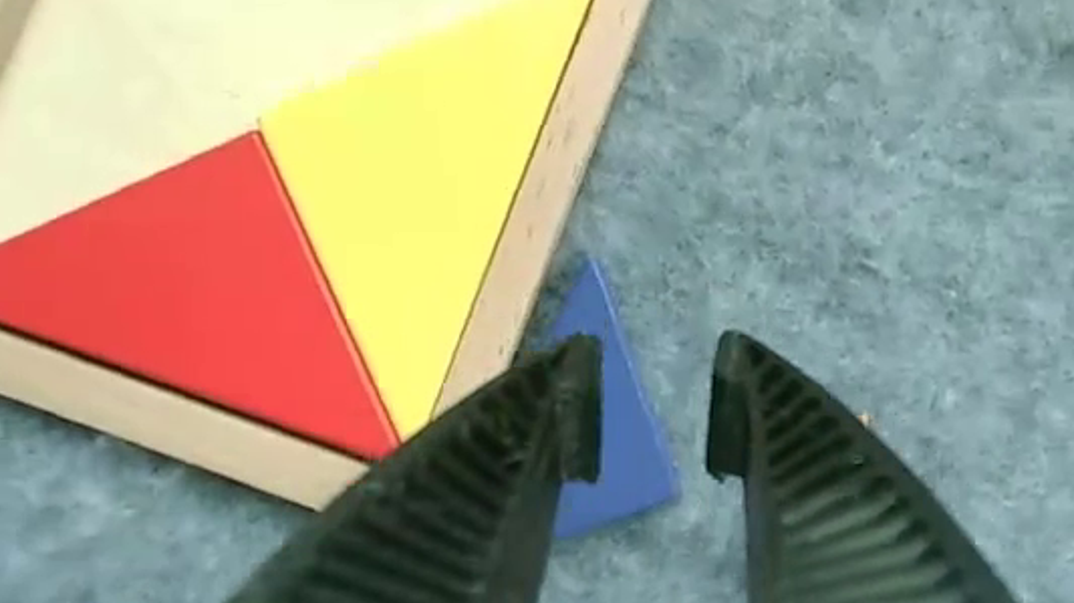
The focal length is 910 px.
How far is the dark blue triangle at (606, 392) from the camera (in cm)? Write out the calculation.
True size ≈ 4.7 cm
Endpoints: (595, 260), (617, 519)
Size in pixels = √((617 − 595)² + (519 − 260)²) = 260 px
Depth = focal length × true size / size in pixels = 910 × 4.7 / 260 = 16.4 cm
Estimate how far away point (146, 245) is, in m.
0.165
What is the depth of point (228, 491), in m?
0.170
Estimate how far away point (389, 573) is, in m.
0.083
